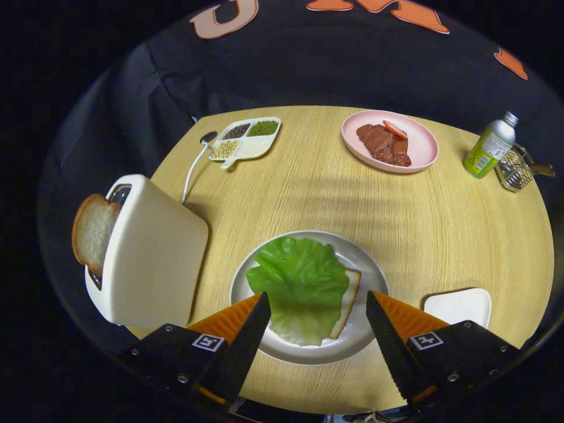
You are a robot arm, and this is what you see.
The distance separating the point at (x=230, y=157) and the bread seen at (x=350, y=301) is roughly 37.6 cm.
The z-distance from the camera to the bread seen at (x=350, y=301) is 19.9 cm.
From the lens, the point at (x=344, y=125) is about 36.3 cm away.
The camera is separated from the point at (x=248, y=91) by 62.1 cm.
